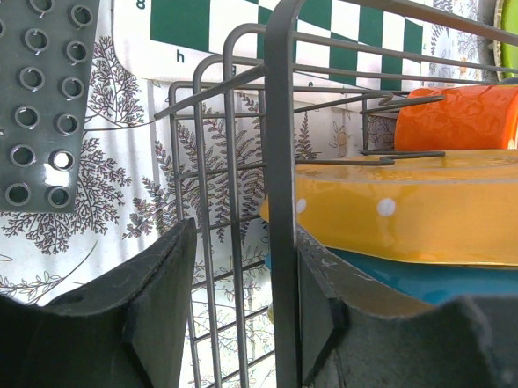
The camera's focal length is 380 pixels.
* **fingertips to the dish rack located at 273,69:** 6.4 cm
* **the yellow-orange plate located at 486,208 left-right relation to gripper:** Right
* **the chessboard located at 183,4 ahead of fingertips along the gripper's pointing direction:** 12.6 cm
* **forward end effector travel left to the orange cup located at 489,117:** 12.9 cm
